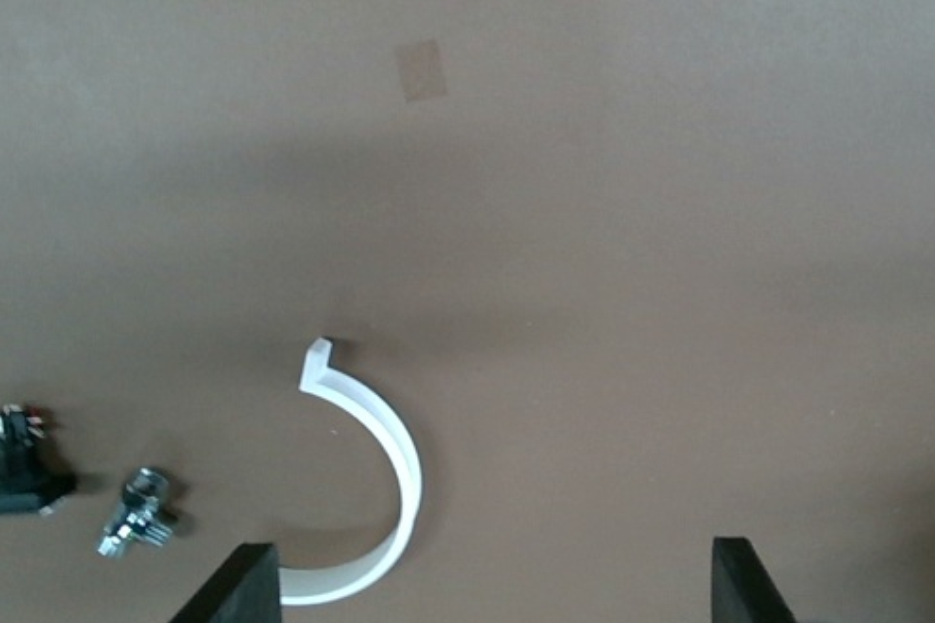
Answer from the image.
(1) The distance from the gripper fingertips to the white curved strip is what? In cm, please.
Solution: 35 centimeters
